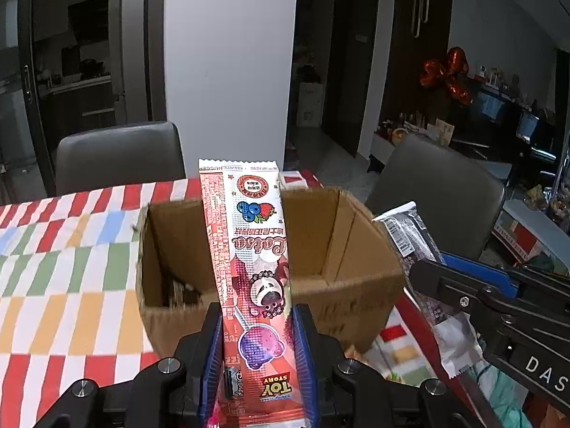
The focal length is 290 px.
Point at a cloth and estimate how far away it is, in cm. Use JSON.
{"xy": [31, 306], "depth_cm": 33.9}
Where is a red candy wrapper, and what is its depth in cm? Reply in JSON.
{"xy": [260, 397], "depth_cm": 10.2}
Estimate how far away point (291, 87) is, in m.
3.276
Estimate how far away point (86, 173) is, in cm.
67.6
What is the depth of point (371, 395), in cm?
6.4
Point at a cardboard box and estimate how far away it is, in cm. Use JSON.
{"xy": [360, 295], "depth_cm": 22.5}
